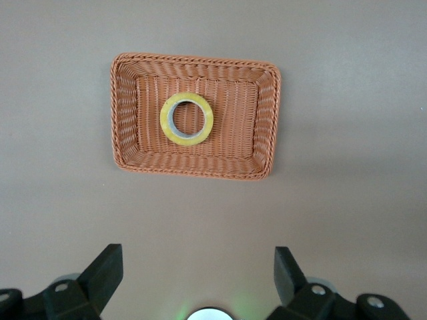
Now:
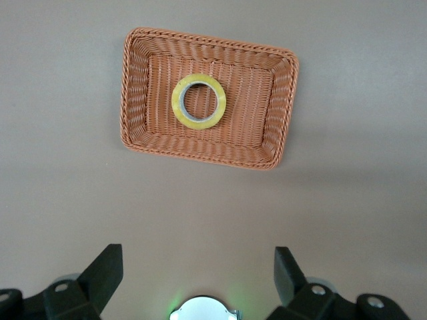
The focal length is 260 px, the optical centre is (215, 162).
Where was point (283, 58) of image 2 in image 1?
[265, 71]
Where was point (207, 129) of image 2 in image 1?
[197, 144]
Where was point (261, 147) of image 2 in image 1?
[252, 157]
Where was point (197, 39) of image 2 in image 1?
[179, 59]
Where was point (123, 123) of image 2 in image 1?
[115, 145]
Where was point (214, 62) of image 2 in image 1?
[199, 79]
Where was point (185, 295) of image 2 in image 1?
[190, 307]
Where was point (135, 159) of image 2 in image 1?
[130, 178]
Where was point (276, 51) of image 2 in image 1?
[257, 65]
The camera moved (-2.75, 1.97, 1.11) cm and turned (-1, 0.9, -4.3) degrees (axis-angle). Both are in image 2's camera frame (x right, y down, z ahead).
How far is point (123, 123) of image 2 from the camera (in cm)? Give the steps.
In image 1: (115, 145)
Lens distortion: small
With the camera's turn undone = (115, 145) rotated by (1, -0.9, 4.3) degrees = (112, 133)
Shift in x = 112 - 123 = -11 px
Pixels from centre = 112 - 215 = -103 px
Depth = (focal length * move right - pixels from centre * move ahead) / shift = (260 * (-2.75) - (-103) * 1.11) / (-11) = (-715 - (-114.33)) / (-11) = -600.67 / (-11) = 54.6 cm
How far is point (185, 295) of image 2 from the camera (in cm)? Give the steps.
In image 1: (190, 307)
Lens distortion: small
With the camera's turn undone = (190, 307) rotated by (1, -0.9, 4.3) degrees = (176, 299)
Shift in x = 176 - 185 = -9 px, too small to triangulate
Depth ≈ 70.8 cm
